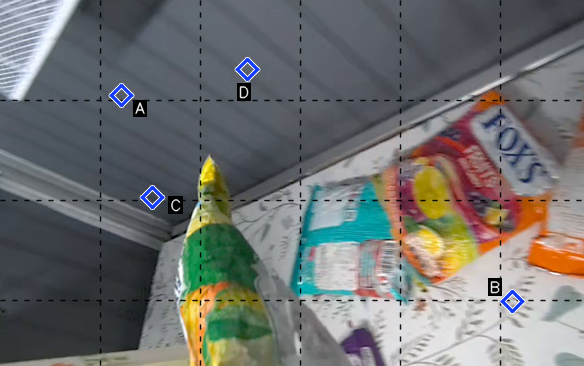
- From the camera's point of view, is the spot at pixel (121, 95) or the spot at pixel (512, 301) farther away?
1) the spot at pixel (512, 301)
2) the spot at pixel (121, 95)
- 2
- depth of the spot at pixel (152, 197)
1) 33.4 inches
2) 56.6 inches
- 1
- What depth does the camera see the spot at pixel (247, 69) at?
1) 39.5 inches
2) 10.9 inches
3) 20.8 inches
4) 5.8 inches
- 3
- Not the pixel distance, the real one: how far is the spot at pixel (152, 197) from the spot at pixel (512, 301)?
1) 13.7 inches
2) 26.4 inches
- 2
